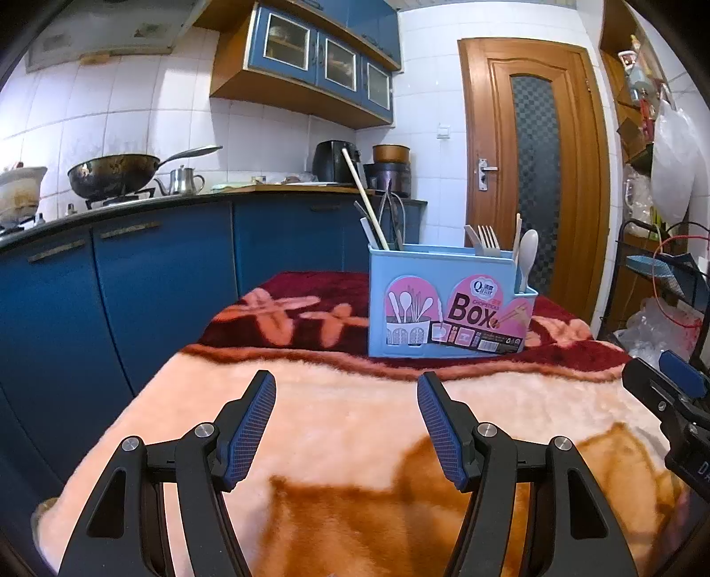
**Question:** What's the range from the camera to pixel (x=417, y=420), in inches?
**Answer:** I'd estimate 7.3 in.

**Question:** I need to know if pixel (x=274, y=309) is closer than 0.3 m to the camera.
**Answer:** no

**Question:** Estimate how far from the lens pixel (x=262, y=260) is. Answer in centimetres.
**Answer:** Close to 77.9 cm.

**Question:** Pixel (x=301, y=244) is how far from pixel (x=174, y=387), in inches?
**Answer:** ~29.0 in

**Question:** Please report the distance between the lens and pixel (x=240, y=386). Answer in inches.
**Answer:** That's 8.5 in.

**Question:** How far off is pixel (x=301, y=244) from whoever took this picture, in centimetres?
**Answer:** Somewhere near 88.8 cm.

